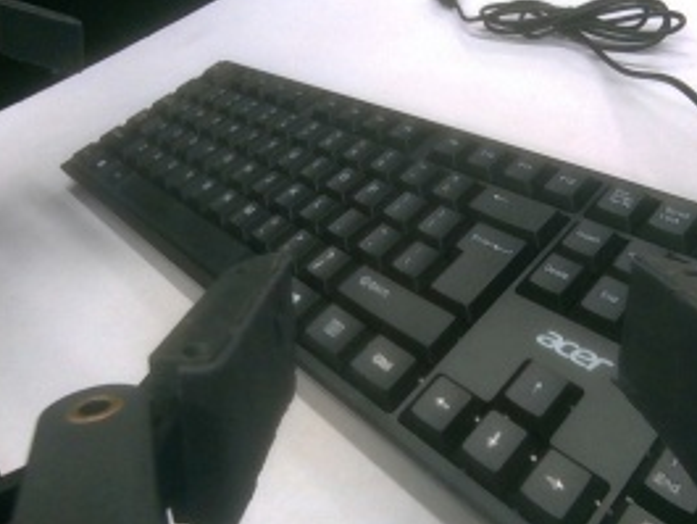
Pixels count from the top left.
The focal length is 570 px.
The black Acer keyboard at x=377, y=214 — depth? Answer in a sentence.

The black Acer keyboard at x=377, y=214 is at a depth of 23.2 cm.

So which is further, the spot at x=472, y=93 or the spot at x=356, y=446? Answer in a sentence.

Measured from the camera, the farther of the spot at x=472, y=93 and the spot at x=356, y=446 is the spot at x=472, y=93.

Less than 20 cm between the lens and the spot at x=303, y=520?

yes

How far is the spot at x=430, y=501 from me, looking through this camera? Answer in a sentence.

Judging by eye, the spot at x=430, y=501 is 16.2 cm from the camera.

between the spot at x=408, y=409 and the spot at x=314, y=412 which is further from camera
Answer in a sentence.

Comparing the spot at x=408, y=409 with the spot at x=314, y=412, the object at greater depth is the spot at x=314, y=412.

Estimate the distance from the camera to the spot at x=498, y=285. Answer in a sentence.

In camera coordinates, the spot at x=498, y=285 has a depth of 18.6 cm.

